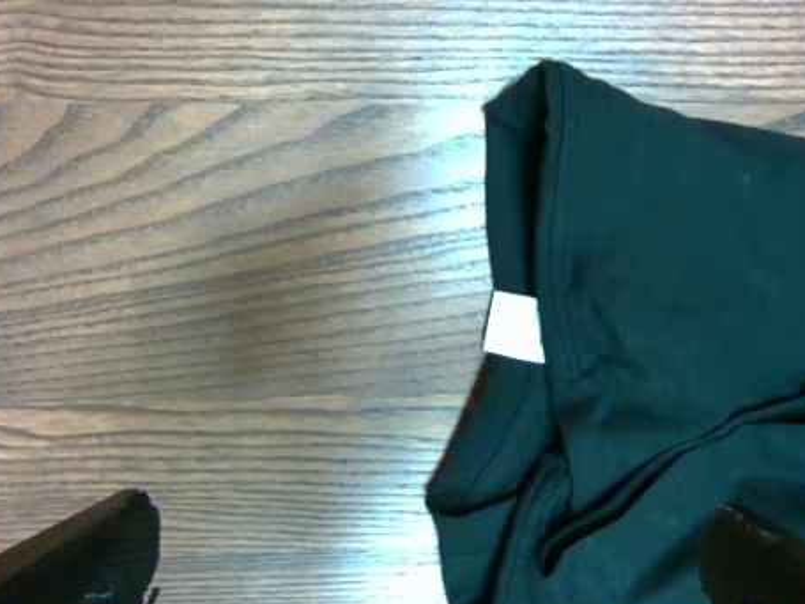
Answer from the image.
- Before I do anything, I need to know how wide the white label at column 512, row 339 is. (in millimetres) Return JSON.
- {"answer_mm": 22}
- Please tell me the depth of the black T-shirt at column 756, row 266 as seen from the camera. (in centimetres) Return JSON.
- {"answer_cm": 24.3}
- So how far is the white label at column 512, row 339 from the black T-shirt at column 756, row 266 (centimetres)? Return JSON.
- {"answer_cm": 10.9}
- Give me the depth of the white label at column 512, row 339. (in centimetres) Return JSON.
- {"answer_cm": 24.3}
